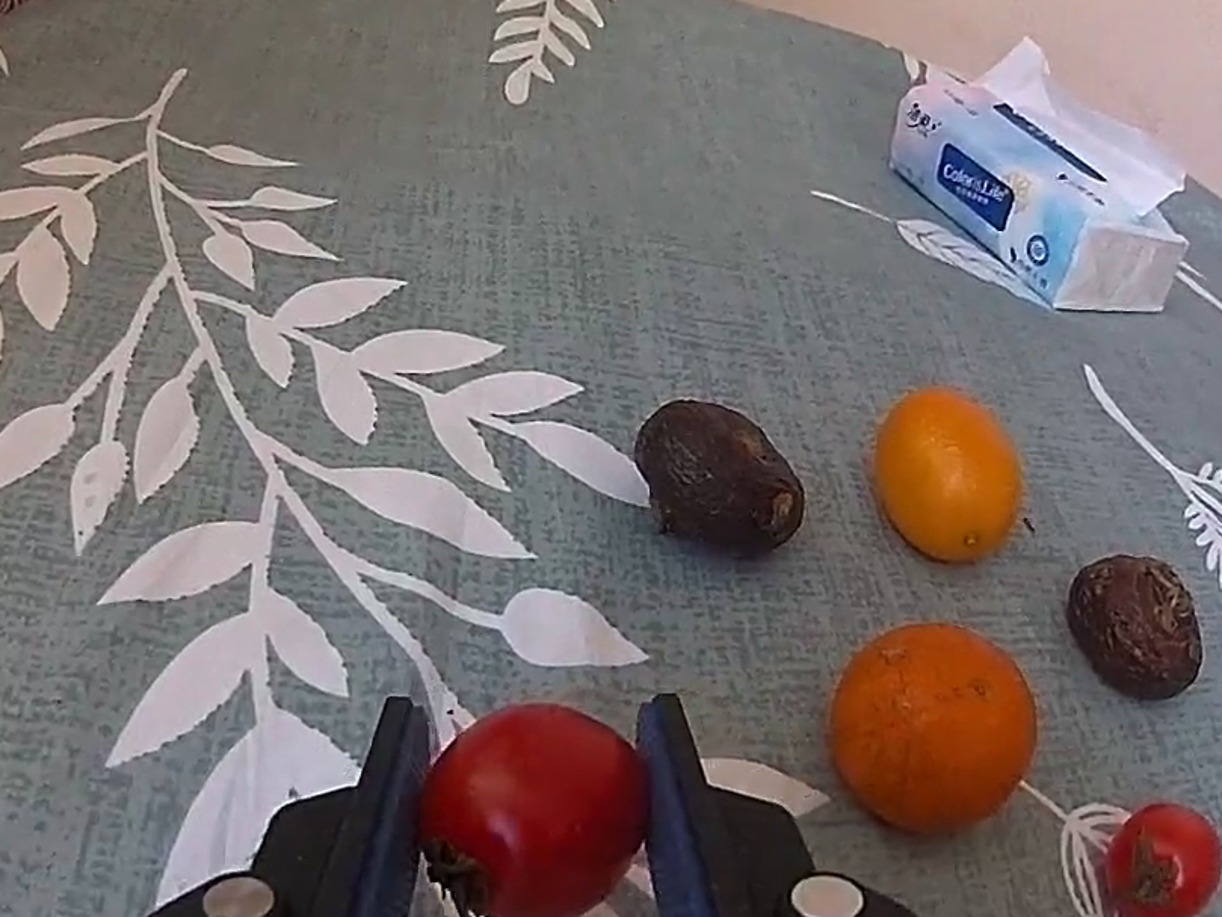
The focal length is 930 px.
Is this statement true or false: the dark round fruit located at (712,475) is smaller than the tissue box located at (990,168) in real life? -> true
Does the tissue box located at (990,168) need a bigger clear spot on the shelf than the dark round fruit located at (712,475) before the robot sets it down? -> yes
